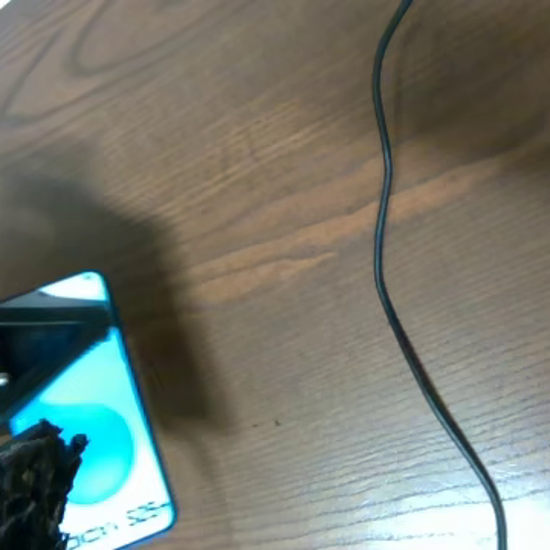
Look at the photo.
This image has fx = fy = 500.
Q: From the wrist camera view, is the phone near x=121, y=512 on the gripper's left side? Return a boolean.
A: true
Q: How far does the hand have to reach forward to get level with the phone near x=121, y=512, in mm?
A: The phone near x=121, y=512 is 126 millimeters ahead.
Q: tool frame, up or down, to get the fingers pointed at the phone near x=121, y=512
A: You'd move down.
